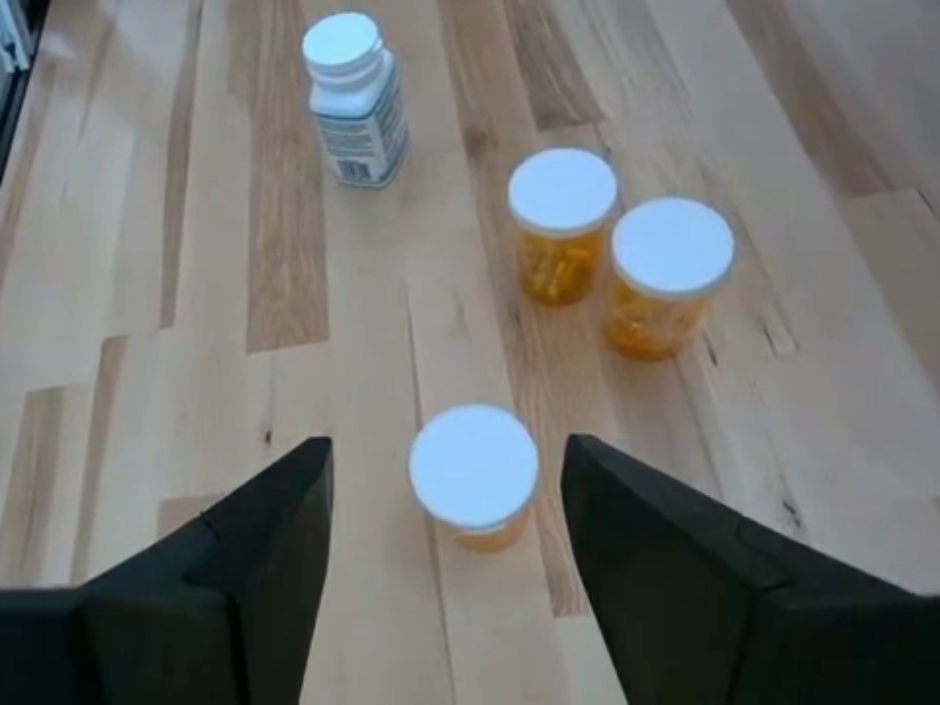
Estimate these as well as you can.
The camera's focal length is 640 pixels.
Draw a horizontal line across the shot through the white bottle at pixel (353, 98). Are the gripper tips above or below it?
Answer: below
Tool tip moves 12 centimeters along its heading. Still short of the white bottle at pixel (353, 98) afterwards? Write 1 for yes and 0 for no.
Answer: 1
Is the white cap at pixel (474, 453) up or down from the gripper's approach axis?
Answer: down
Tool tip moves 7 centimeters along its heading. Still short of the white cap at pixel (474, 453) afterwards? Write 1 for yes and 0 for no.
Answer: 1
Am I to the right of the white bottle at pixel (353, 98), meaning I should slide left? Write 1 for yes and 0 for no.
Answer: 1
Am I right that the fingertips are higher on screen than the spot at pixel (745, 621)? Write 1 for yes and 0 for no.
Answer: 1
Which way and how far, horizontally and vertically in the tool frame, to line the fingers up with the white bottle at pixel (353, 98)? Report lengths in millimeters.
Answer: left: 30 millimeters; up: 65 millimeters
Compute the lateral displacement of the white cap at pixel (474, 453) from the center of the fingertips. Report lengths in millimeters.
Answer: right: 19 millimeters
